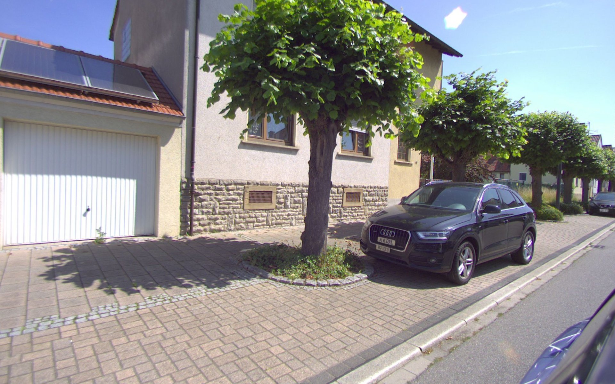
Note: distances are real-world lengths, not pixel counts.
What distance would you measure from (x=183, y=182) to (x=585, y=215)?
21095mm

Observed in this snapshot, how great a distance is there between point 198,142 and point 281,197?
2.78 meters

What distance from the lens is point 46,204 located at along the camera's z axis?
5.91 meters

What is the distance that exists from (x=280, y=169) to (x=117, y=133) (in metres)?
4.06

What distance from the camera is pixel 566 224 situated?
510 inches

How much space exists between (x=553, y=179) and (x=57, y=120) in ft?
158

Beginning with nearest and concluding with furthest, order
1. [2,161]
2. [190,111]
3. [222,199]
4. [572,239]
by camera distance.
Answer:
[2,161], [190,111], [222,199], [572,239]

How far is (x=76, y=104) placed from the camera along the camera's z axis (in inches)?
231

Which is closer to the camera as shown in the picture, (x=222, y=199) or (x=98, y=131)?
(x=98, y=131)

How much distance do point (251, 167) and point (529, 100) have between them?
8138 millimetres

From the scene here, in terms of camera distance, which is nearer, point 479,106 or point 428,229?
point 428,229

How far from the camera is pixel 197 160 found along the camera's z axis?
294 inches

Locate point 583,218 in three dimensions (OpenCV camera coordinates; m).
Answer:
(13.99, 1.46, 15.88)

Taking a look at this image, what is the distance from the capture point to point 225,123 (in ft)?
25.8

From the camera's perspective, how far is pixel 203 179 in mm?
7505

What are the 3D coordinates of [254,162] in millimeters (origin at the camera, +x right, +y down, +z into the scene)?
(-1312, -669, 8463)

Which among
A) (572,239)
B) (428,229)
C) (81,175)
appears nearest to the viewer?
(428,229)

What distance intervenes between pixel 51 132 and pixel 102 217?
1771 mm

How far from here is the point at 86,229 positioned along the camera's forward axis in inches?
249

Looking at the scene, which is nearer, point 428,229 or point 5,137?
point 428,229

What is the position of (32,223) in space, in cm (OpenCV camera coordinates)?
(-493, 62, 579)

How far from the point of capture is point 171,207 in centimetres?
713

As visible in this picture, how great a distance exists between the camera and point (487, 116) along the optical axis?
330 inches
